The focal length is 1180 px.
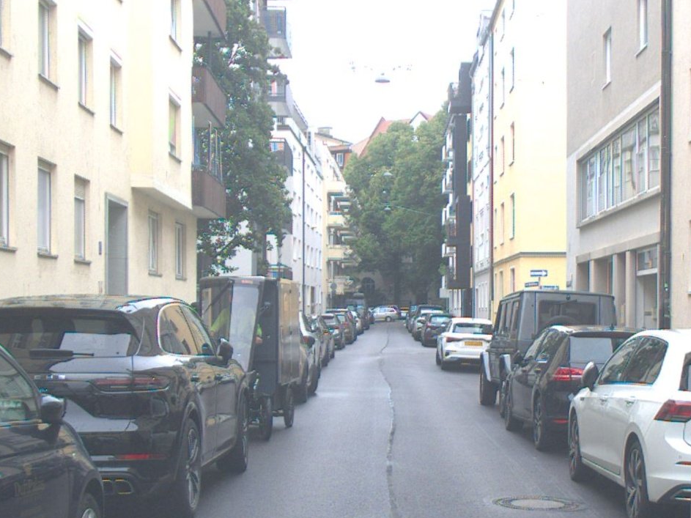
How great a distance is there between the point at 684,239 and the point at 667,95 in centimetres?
314

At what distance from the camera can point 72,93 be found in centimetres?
2204

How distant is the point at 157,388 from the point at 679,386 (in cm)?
374

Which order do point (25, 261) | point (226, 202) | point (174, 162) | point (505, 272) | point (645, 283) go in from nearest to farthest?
point (25, 261)
point (645, 283)
point (174, 162)
point (226, 202)
point (505, 272)

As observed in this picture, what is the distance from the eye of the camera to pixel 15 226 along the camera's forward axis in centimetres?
1875

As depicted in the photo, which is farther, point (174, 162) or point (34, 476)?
point (174, 162)

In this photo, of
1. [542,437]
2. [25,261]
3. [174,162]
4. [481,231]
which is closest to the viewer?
[542,437]

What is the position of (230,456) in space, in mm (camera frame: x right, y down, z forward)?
(-1118, 1832, 11519)

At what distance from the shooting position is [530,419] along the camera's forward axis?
1523 cm

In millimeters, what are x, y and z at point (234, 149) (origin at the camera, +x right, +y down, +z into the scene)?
(-3862, -3642, 41764)

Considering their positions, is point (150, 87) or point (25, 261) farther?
point (150, 87)

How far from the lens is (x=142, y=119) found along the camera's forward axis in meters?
27.5

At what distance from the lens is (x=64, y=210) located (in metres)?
21.4

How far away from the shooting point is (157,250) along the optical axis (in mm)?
31381

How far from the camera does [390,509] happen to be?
9238 mm

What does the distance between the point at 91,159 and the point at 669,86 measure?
11.6 m

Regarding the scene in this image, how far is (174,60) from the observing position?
98.7ft

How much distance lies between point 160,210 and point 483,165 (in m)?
41.0

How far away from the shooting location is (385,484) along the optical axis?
10.6 metres

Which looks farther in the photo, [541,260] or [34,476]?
[541,260]

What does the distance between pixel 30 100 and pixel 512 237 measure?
126 feet

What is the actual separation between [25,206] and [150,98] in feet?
29.1

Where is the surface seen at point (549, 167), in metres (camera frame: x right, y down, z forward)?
(8.97, -3.85, 51.84)
